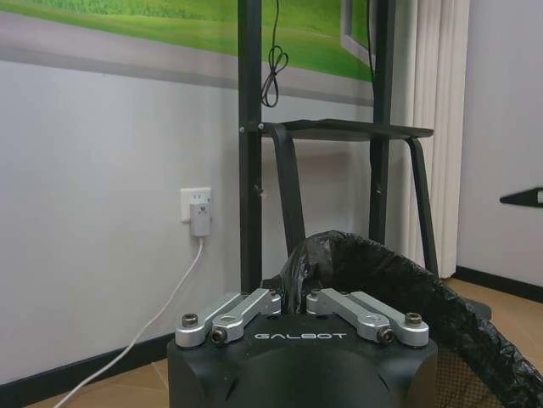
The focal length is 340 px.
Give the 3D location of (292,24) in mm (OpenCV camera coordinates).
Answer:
(59, -543, 977)

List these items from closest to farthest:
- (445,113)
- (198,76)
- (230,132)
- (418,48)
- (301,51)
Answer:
1. (198,76)
2. (230,132)
3. (301,51)
4. (418,48)
5. (445,113)

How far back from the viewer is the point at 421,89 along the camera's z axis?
113.8 centimetres

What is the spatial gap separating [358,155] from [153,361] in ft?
3.02

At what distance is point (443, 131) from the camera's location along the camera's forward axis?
124.3cm

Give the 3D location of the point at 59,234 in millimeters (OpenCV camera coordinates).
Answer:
(-450, 52, 705)

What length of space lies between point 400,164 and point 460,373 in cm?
99.5

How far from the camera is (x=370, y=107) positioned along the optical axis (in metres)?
1.22

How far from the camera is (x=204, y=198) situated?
2.881ft

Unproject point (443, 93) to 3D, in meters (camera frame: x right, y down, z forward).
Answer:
(0.626, -0.424, 1.218)

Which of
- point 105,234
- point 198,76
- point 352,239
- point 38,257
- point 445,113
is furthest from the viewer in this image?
point 445,113

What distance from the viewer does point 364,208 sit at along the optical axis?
126.8 centimetres

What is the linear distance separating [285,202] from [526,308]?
3.455 feet

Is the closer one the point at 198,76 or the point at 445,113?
the point at 198,76

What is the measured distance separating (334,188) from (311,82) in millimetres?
355

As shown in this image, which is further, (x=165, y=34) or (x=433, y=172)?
(x=433, y=172)

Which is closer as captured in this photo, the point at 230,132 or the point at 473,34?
the point at 230,132

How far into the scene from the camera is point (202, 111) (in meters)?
0.85

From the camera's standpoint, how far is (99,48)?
704 millimetres

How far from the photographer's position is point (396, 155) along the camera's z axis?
3.854 ft

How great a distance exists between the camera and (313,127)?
2.241ft

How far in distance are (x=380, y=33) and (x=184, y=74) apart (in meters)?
0.65

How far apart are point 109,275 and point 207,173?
341mm
